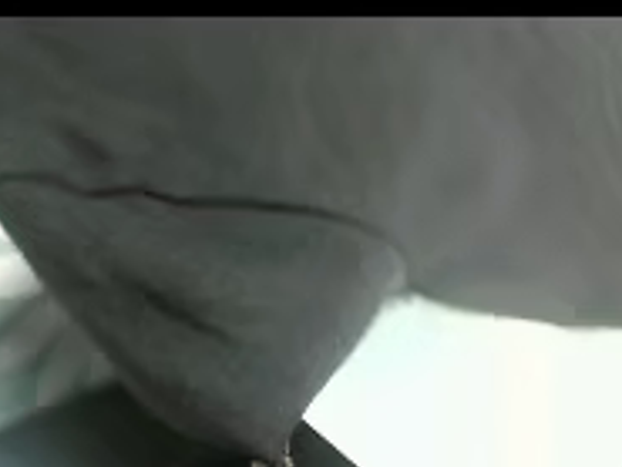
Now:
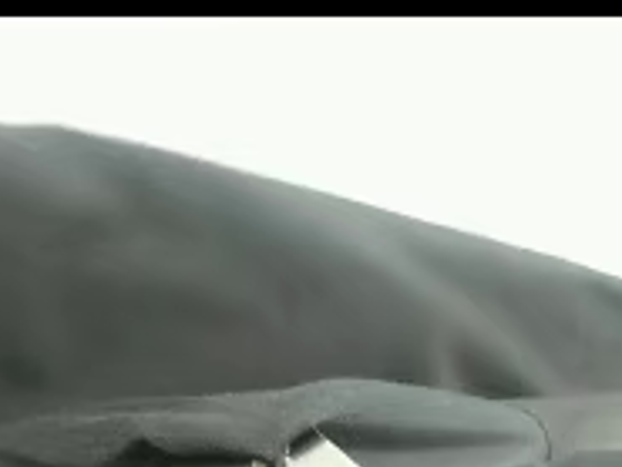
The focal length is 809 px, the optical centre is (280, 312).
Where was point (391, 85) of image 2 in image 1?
out of view
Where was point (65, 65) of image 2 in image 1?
out of view
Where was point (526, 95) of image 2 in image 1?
out of view
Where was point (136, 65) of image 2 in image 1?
out of view
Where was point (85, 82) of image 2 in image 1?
out of view
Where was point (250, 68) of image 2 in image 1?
out of view
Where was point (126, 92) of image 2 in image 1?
out of view
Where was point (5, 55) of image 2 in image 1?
out of view
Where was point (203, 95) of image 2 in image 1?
out of view
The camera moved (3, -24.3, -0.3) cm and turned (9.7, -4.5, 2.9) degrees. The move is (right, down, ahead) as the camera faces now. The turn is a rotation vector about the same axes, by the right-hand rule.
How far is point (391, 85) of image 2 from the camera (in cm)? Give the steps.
Same point in image 1: out of view, so can't triangulate
Estimated depth: about 28.7 cm
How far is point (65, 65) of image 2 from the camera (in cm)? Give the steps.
Same point in image 1: out of view, so can't triangulate
Estimated depth: about 20.9 cm
